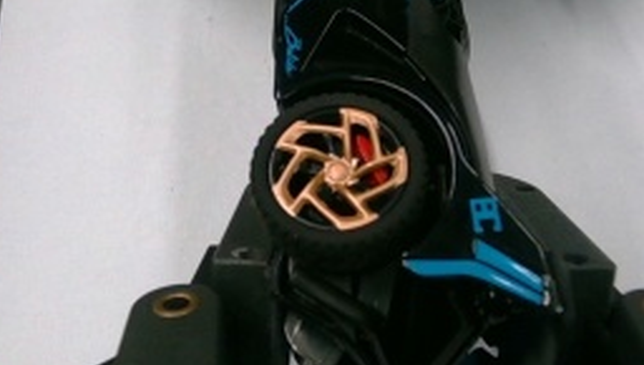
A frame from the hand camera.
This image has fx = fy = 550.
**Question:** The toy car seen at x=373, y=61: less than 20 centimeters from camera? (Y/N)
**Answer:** Y

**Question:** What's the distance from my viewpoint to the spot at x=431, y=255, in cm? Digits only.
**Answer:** 7.0

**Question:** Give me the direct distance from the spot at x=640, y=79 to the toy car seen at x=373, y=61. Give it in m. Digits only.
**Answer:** 0.103

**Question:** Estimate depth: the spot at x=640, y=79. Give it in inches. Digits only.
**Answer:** 5.8

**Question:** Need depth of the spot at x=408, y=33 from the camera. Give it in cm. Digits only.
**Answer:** 8.4

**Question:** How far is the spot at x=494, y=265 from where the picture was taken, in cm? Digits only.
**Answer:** 6.9

